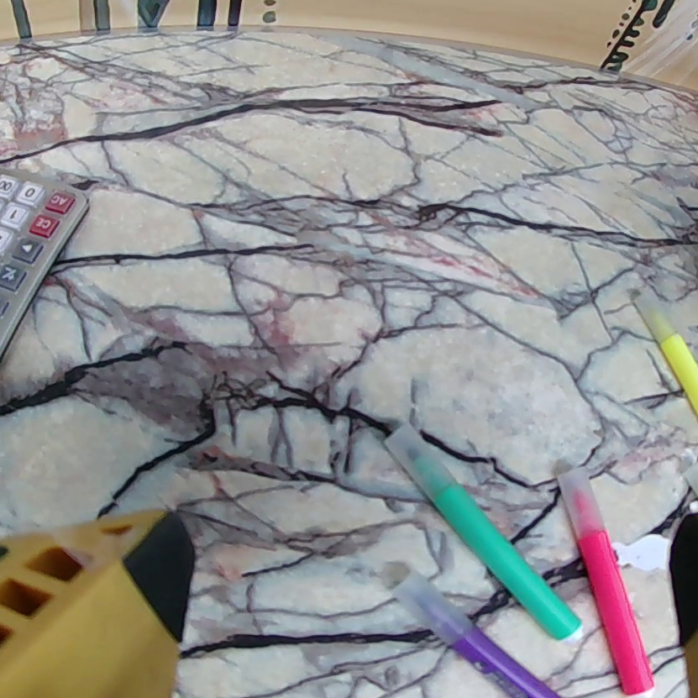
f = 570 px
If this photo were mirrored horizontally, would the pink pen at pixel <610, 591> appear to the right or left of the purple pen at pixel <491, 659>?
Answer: Left.
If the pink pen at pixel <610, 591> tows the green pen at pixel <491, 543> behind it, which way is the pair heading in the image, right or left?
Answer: Right.
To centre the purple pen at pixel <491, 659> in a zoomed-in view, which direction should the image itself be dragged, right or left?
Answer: Left.
